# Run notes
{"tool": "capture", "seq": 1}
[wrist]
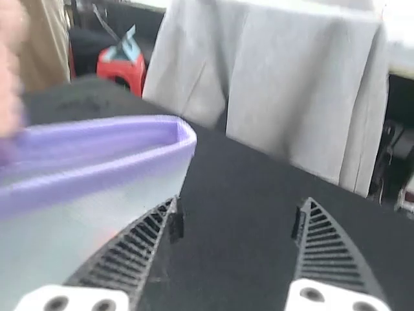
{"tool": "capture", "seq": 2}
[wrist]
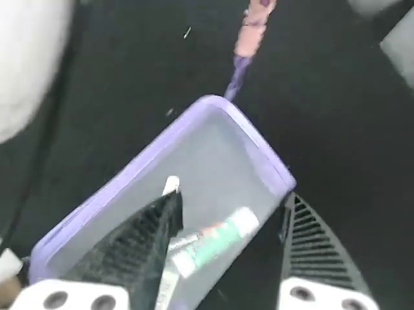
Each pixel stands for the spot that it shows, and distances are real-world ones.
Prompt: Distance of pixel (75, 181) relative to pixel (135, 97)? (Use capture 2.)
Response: Approximately 11.2 cm

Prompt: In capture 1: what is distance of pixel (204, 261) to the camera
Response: Approximately 33.8 cm

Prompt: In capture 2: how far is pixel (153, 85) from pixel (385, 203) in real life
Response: Approximately 30.3 cm

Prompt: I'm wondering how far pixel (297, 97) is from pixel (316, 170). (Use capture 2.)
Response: Approximately 9.5 cm

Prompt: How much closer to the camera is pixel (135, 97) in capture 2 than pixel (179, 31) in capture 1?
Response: 36.4 cm

